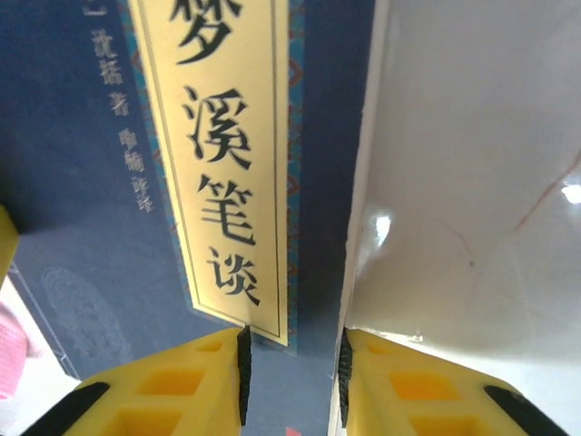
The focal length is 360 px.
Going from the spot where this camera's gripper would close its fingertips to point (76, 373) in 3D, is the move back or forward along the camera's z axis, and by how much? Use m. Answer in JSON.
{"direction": "forward", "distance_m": 0.069}

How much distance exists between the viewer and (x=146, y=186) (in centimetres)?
8.4

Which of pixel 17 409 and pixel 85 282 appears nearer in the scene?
pixel 85 282

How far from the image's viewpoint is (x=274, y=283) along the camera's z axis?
8.5 cm

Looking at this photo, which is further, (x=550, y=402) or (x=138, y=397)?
(x=550, y=402)

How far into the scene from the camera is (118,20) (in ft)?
0.213

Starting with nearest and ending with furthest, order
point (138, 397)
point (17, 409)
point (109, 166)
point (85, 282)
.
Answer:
point (138, 397) → point (109, 166) → point (85, 282) → point (17, 409)

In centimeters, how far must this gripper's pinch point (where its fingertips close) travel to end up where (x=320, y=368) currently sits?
0.9

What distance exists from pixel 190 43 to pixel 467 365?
0.096m

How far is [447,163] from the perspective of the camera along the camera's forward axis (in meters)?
0.065

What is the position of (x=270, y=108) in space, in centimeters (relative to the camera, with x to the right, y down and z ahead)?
(-0.3, -1.9, 6.3)

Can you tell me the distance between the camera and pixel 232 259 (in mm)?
86

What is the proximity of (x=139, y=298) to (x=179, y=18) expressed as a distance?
0.268ft

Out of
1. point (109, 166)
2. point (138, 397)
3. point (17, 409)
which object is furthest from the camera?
point (17, 409)

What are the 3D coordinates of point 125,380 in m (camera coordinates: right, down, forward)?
(-0.030, 0.030, 0.065)

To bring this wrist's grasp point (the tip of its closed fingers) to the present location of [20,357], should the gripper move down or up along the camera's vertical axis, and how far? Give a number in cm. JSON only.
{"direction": "down", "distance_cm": 4.4}

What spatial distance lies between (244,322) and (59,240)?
65mm

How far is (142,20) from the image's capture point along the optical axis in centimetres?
6.3

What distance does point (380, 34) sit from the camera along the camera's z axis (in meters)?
0.055

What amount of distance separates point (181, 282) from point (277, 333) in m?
0.030

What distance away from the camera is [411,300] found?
8.4cm

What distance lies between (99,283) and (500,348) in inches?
4.54

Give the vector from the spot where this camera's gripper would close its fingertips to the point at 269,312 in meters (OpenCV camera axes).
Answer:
(-0.006, -0.010, -0.003)

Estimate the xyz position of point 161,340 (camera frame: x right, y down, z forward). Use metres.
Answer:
(-0.042, 0.041, 0.118)

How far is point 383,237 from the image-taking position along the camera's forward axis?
0.256ft
